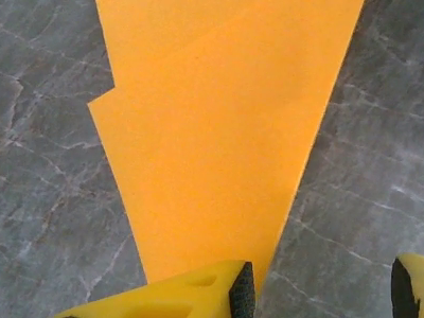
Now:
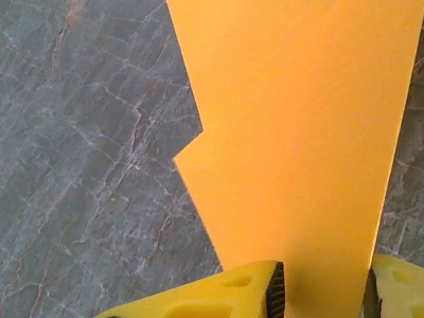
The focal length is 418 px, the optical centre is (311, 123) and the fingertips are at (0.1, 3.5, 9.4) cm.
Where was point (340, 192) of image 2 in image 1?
[263, 166]
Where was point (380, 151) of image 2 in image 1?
[304, 129]
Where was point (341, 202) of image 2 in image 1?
[264, 175]
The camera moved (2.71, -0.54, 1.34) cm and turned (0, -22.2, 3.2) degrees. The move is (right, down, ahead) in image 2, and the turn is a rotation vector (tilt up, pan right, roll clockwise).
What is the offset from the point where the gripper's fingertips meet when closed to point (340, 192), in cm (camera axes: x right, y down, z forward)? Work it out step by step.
Same point in image 1: (263, 166)
Lens distortion: small
Without the rotation = (263, 166) rotated by (0, 22.2, -3.2) degrees = (431, 165)
Shift in x = 431 - 340 = 91 px
Pixels from centre = 431 - 311 = 120 px
Depth = (focal length * move right - pixels from centre * move ahead) / shift = (418 * 2.71 - 120 * 1.34) / 91 = (1132.78 - 160.8) / 91 = 971.98 / 91 = 10.7 cm
Right of the camera = (x - centre x) * depth / focal length = (340 - 311) * 10.7 / 418 = 0.7 cm
Down from the camera = (y - centre y) * depth / focal length = (192 - 123) * 10.7 / 418 = 1.8 cm
Offset = (right, down, depth) - fingertips = (0.7, 1.8, 10.7) - (0.1, 3.5, 9.4) = (0.6, -1.7, 1.3) cm
Is that point where the fingertips would close? no
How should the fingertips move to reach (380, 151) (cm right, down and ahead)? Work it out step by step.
Same point in image 1: (304, 129)
Lens distortion: small
Without the rotation = (304, 129) rotated by (0, 22.2, -3.2) degrees = (474, 125)
Shift in x = 474 - 380 = 94 px
Pixels from centre = 474 - 311 = 163 px
Depth = (focal length * move right - pixels from centre * move ahead) / shift = (418 * 2.71 - 163 * 1.34) / 94 = (1132.78 - 218.42) / 94 = 914.36 / 94 = 9.7 cm
Right of the camera = (x - centre x) * depth / focal length = (380 - 311) * 9.7 / 418 = 1.6 cm
Down from the camera = (y - centre y) * depth / focal length = (151 - 123) * 9.7 / 418 = 0.6 cm
Offset = (right, down, depth) - fingertips = (1.6, 0.6, 9.7) - (0.1, 3.5, 9.4) = (1.5, -2.9, 0.3) cm
Is that point where the fingertips would close? no
